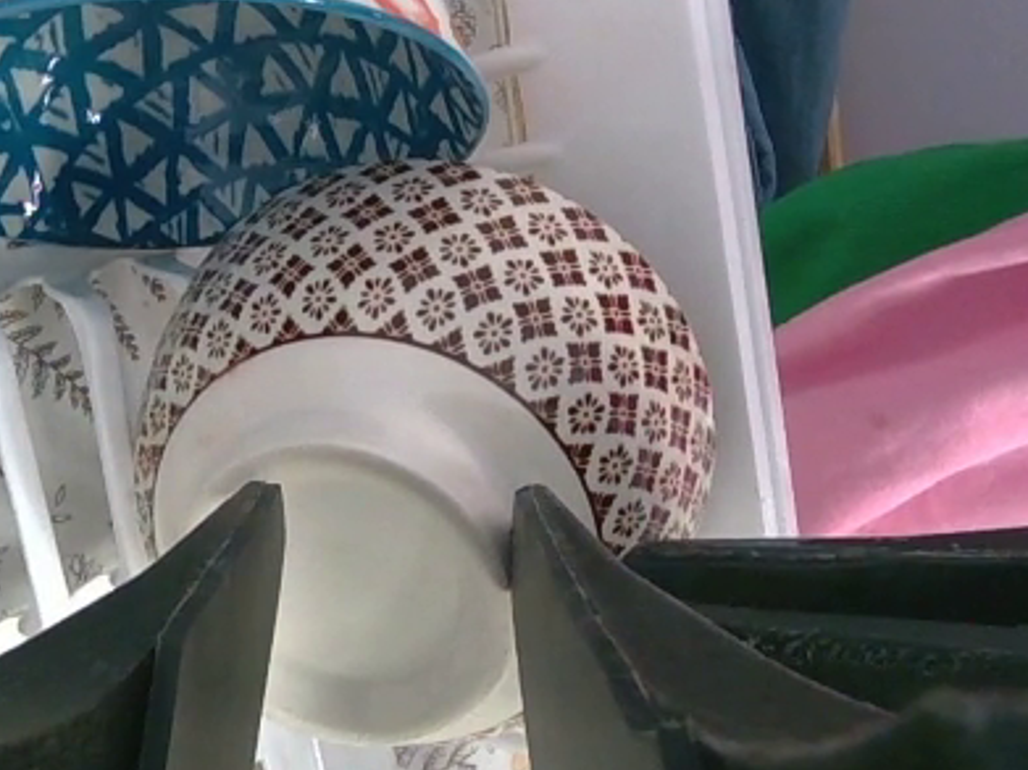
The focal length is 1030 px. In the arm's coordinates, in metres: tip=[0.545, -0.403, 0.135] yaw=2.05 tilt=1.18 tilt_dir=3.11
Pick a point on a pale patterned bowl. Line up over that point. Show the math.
Pale patterned bowl: pixel (148, 22)
Where the gripper would land: (387, 510)
Gap right in the image ≈ 0.021 m, ignoring height (the point only appears left of the landing spot because of the viewpoint)
Gap up in the image ≈ 0.105 m
Image right, in the arm's axes = (cos(yaw), sin(yaw)) = (cos(2.05), sin(2.05)) = (-0.461, 0.887)
Image up, in the arm's axes = (-sin(yaw), cos(yaw)) = (-0.887, -0.461)
Move = gap right × image right + gap up × image up = 0.021 × (-0.461, 0.887) + 0.105 × (-0.887, -0.461) = (-0.103, -0.030) m
Goal = tip + move = (0.545, -0.403) + (-0.103, -0.030) = (0.442, -0.433) m
Length of the move = √((-0.103)² + (-0.030)²) = 0.107 m
Lined up before the move (within 0.02 m)? 0.107 ≥ 0.02, so no
